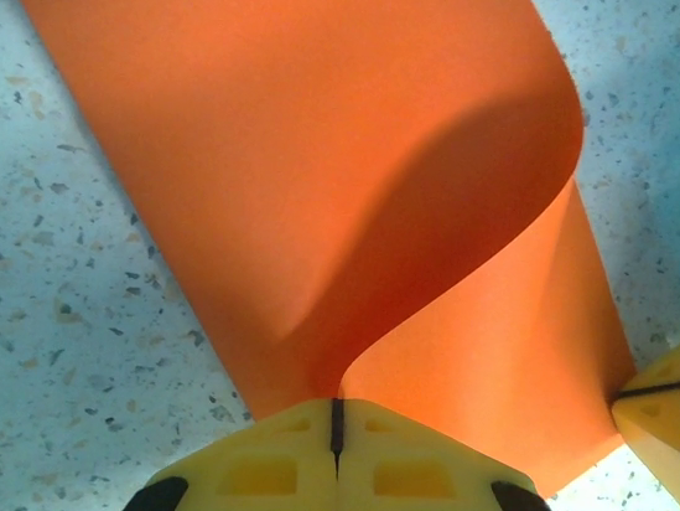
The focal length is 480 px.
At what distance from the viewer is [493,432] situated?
0.126 m

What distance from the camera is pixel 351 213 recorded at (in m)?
0.106

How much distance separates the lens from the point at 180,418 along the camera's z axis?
4.03 inches

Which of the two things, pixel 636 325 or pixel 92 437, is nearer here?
pixel 92 437

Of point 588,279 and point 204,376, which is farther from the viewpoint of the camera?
point 588,279

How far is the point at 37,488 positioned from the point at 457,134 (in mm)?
117

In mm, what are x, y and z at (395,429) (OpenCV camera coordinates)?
(9, 28, 77)

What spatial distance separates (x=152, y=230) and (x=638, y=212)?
12.4 centimetres

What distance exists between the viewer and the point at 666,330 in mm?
141

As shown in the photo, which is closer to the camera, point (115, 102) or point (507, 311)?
point (115, 102)

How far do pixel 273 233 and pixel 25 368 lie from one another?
55 mm

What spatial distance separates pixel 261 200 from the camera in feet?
0.328

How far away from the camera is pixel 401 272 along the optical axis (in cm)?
11.2

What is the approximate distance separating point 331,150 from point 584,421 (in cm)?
10.2

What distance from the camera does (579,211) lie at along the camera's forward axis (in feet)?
0.411

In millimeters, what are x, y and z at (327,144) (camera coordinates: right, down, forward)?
(-3, -24, 103)

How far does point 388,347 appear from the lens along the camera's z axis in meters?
0.113

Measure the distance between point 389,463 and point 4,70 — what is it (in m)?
0.093

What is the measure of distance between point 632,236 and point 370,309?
0.078 m

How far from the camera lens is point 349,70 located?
102 millimetres

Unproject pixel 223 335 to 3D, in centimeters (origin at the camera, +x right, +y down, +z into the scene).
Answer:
(-2.5, 1.7, 10.2)
